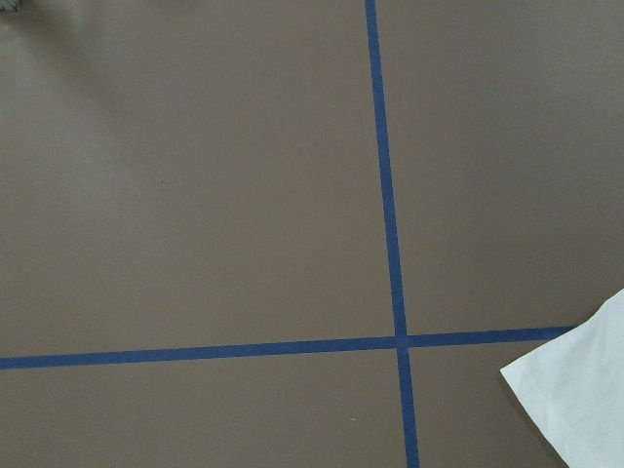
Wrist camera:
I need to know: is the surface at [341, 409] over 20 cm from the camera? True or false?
True.
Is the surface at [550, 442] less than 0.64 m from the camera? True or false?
True.
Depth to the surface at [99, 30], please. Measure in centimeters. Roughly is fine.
Roughly 46 cm.
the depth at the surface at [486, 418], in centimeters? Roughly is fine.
Depth: 36 cm.
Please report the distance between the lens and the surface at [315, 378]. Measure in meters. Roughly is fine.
Somewhere near 0.38 m.
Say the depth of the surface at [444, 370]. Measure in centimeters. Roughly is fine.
Looks like 37 cm.
